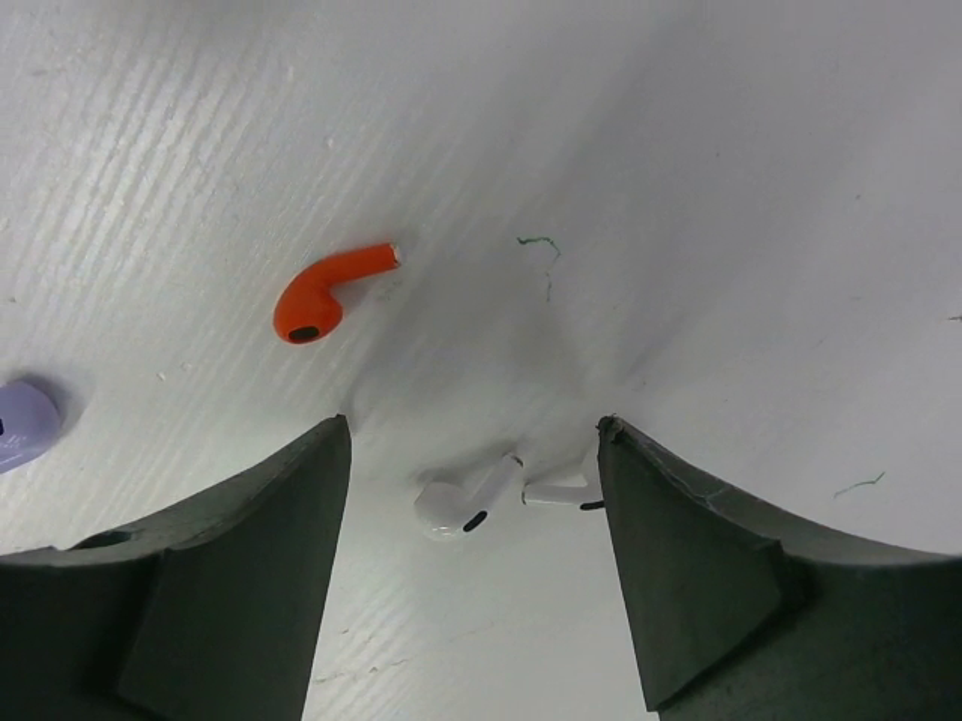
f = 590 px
Which way should the lilac earbud at (27,413) slide to get closer to the centre of the photo, left or right?
[A] right
[B] left
A
Looking from the camera, where would a wedge on the red earbud at (308,311) stop it from drifting sideways into the lilac earbud at (27,413), right or left?
[A] left
[B] right
A
